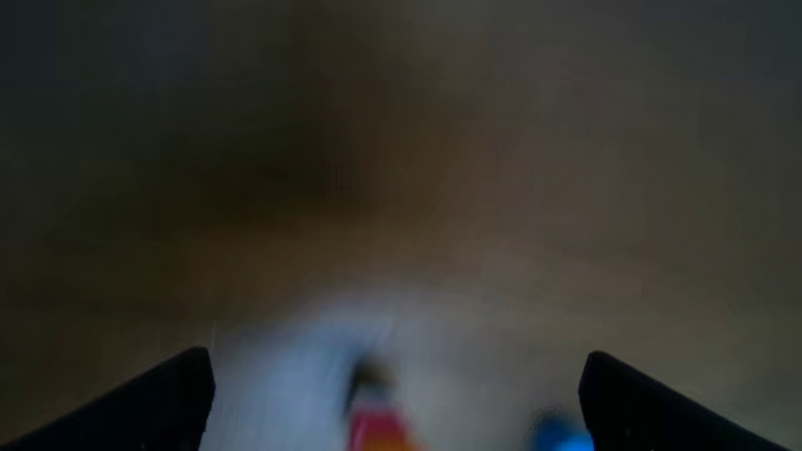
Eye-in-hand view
need to line up on the orange cube at <375, 430>, how much each way
(Unit: cm) 1.0 centimeters left, 9.6 centimeters down.
How far is the orange cube at <375, 430> beyond where the jaws currently end, along the gripper axis, in cm? 5.7 centimeters.
